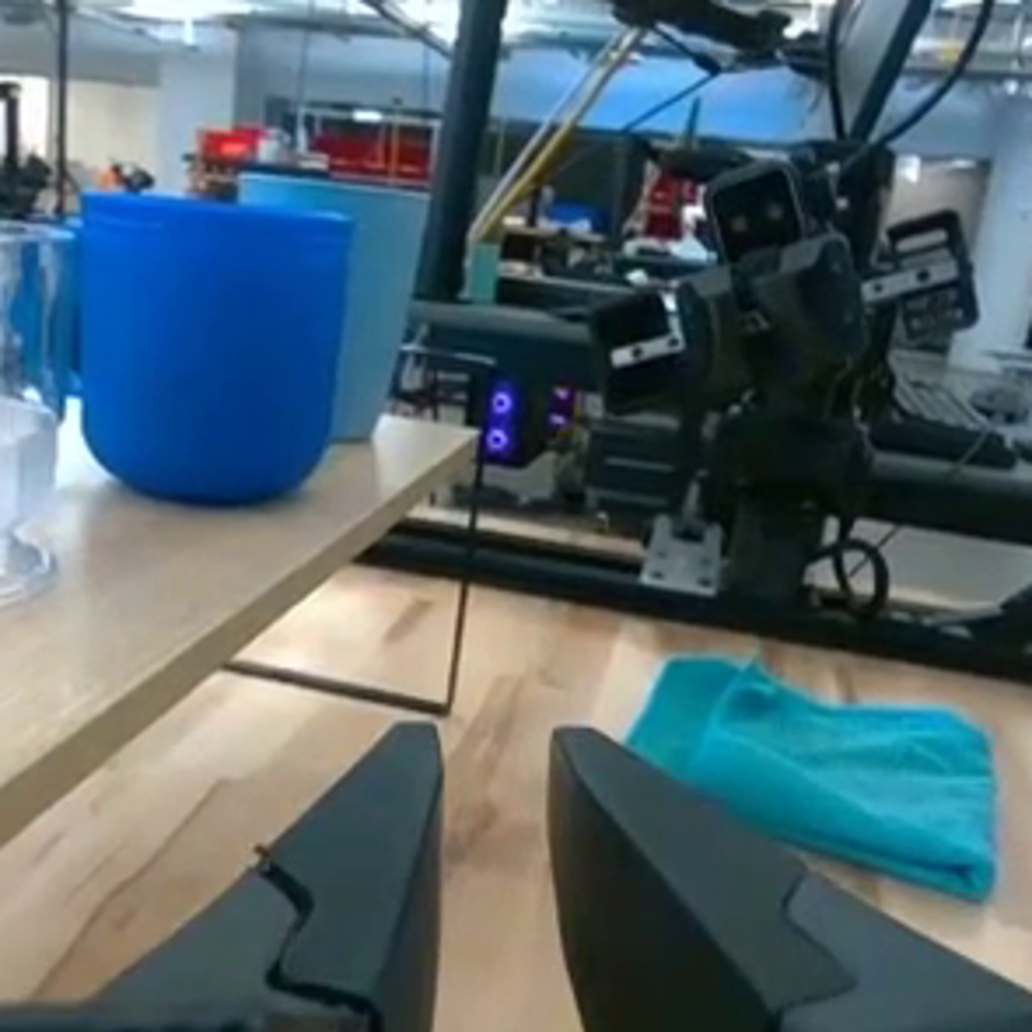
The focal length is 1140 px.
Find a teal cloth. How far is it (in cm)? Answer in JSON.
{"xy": [862, 778], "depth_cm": 62.1}
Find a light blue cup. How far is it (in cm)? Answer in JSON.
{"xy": [390, 211], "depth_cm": 45.0}
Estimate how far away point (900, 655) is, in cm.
81.9
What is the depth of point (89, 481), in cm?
37.8
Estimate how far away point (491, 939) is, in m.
0.473
